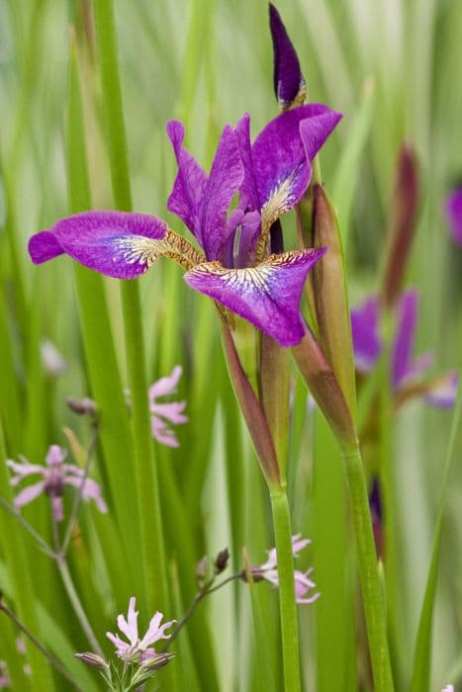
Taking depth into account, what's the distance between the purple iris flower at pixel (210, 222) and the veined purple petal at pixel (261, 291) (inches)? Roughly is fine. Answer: roughly 2 in
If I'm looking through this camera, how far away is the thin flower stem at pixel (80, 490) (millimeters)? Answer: roughly 379 mm
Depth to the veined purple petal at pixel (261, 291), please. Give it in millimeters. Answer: roughly 291 mm
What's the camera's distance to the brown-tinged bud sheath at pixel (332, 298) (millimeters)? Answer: roughly 320 mm
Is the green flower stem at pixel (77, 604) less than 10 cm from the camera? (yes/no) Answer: no
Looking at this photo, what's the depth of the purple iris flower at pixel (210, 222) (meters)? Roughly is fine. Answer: roughly 0.33 m
